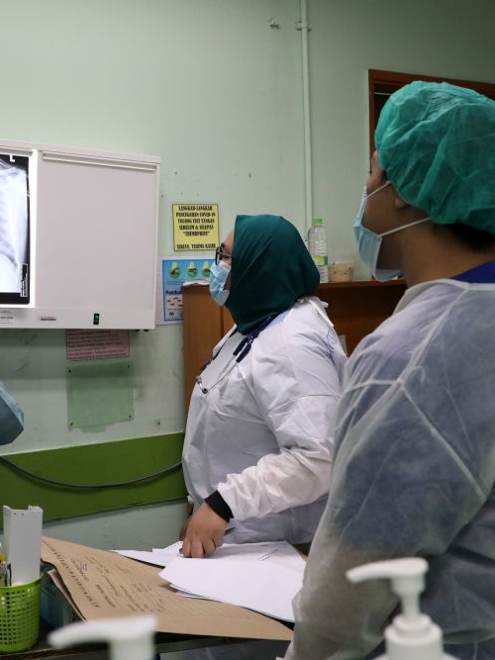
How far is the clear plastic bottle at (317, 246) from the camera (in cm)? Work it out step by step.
Opposite edges: (315, 217), (321, 282)
Real span ~ 25.0 cm
Apparent span = sqrt((321 - 315)**2 + (282 - 217)**2) = 65 px
Focal length ~ 770 px
Distance from the camera = focal length * real span / apparent span = 770 * 25.0 / 65 = 296.2 cm
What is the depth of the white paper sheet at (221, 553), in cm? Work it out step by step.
Opposite edges: (121, 555), (293, 546)
Real span ~ 34.5 cm
Apparent span = sqrt((293 - 121)**2 + (555 - 546)**2) = 172 px
Distance from the camera = focal length * real span / apparent span = 770 * 34.5 / 172 = 154.4 cm
